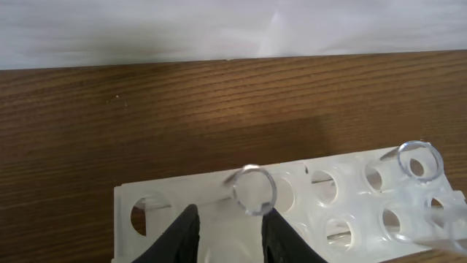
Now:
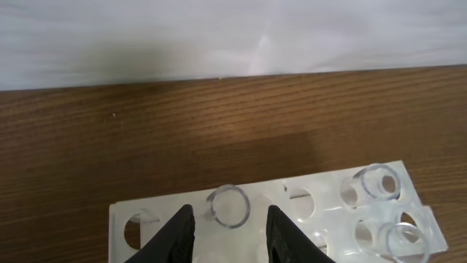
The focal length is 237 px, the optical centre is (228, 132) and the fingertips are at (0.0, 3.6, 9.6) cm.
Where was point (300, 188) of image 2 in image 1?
[322, 170]
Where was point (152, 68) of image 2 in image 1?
[156, 47]
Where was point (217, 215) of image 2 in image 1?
[239, 198]
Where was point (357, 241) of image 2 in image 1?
[385, 227]
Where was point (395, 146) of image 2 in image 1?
[411, 132]
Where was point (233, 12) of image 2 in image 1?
out of view
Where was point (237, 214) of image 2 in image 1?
[259, 198]
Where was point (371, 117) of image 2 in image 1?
[385, 102]
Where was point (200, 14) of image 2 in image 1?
out of view
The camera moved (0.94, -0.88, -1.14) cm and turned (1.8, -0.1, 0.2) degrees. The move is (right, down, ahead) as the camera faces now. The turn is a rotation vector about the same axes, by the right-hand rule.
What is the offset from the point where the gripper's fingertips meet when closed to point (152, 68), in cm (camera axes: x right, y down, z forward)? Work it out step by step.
In image 1: (156, 47)
Lens distortion: small
Corrected for the turn = (156, 47) rotated by (-1.8, 0.1, -0.2) degrees = (157, 56)
Disparity in y = 56 - 68 = -12 px
Pixels from centre = 56 - 132 = -76 px
Depth = (focal length * move down - pixels from centre * move ahead) / disparity = (237 * (-0.88) - (-76) * (-1.14)) / (-12) = (-208.56 - 86.64) / (-12) = -295.2 / (-12) = 24.6 cm
Right of the camera = (x - centre x) * depth / focal length = (152 - 228) * 24.6 / 237 = -7.9 cm
Down from the camera = (y - centre y) * depth / focal length = (68 - 132) * 24.6 / 237 = -6.6 cm
Offset = (right, down, depth) - fingertips = (-7.9, -6.6, 24.6) - (0.0, 3.6, 9.6) = (-7.9, -10.2, 15.0) cm
If I closed now, would that point be between the fingertips? no
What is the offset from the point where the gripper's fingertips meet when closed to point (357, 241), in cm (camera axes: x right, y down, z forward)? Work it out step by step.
In image 1: (385, 227)
Lens distortion: small
Corrected for the turn = (385, 227) rotated by (-1.8, 0.1, -0.2) degrees = (388, 235)
Disparity in x = 388 - 357 = 31 px
Pixels from centre = 388 - 228 = 160 px
Depth = (focal length * move right - pixels from centre * move ahead) / disparity = (237 * 0.94 - 160 * (-1.14)) / 31 = (222.78 - (-182.4)) / 31 = 405.18 / 31 = 13.1 cm
Right of the camera = (x - centre x) * depth / focal length = (357 - 228) * 13.1 / 237 = 7.1 cm
Down from the camera = (y - centre y) * depth / focal length = (241 - 132) * 13.1 / 237 = 6.0 cm
Offset = (right, down, depth) - fingertips = (7.1, 6.0, 13.1) - (0.0, 3.6, 9.6) = (7.1, 2.4, 3.5) cm
If I closed now, would that point be between the fingertips? no
